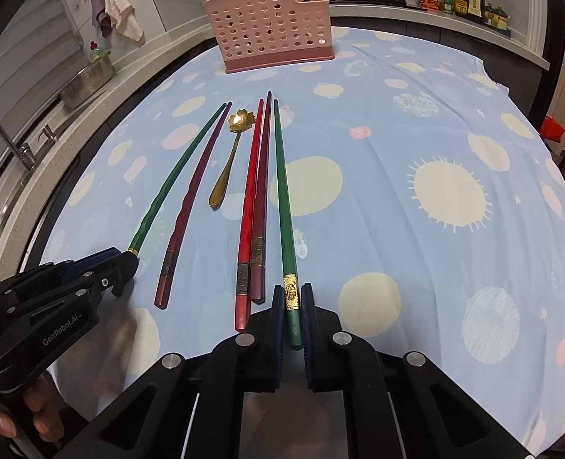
Tell me the distance from the viewpoint to the surface at (360,330). I need it in mm.

The distance from the camera to the surface at (360,330) comes out to 108 mm.

which is nearer, the surface at (282,80) or the surface at (259,344)

Depth-wise, of the surface at (282,80) and the surface at (259,344), the nearer is the surface at (259,344).

When you look at this picture and think about how far things are from the camera, which would you say is nearer, the surface at (111,191) or the surface at (417,51)?

In the comparison between the surface at (111,191) and the surface at (417,51), the closer to the camera is the surface at (111,191).

is the surface at (211,62) more distant from the lens than the surface at (253,37)
(yes/no)

yes

How far is the surface at (360,330) to the surface at (259,344) (mm)?

A straight line from the surface at (360,330) to the surface at (259,344) would be 59 mm long.

I'm wondering how far the surface at (111,191) is from the surface at (211,62). I need it in mm.

The distance separating the surface at (211,62) and the surface at (111,191) is roughly 357 mm.

